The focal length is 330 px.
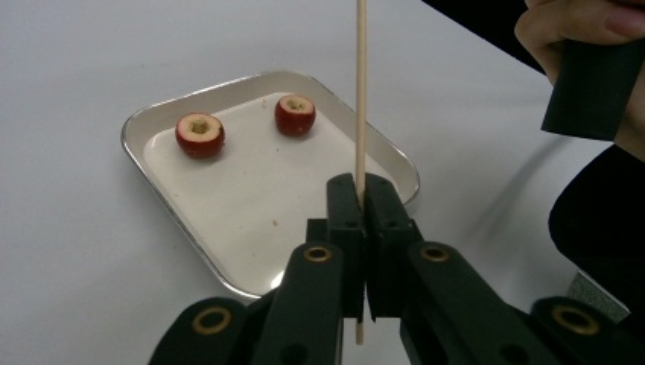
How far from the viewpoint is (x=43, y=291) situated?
0.480ft

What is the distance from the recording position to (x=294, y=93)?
0.901ft

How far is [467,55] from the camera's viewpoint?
41.8cm

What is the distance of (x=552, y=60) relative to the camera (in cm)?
13.0

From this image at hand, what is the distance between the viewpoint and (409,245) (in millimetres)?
75

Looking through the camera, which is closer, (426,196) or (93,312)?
(93,312)

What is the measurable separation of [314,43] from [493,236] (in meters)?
0.251

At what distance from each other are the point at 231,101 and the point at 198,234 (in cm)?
11.2

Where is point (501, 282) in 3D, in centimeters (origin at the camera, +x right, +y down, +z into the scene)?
(11.5, 6.4, 20.8)

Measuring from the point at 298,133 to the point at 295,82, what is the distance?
0.058m

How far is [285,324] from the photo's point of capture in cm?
5.2

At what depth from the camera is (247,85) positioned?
24.9 centimetres

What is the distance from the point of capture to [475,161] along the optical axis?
0.281 m

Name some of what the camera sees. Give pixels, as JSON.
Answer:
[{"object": "thin wooden skewer", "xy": [361, 92]}, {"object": "small metal tray", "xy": [152, 172]}]

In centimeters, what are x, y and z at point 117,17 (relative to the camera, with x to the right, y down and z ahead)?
(-18.1, -14.7, 29.1)

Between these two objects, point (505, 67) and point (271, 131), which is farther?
point (505, 67)

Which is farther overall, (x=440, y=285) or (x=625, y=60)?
(x=625, y=60)

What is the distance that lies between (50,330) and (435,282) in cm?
16.2
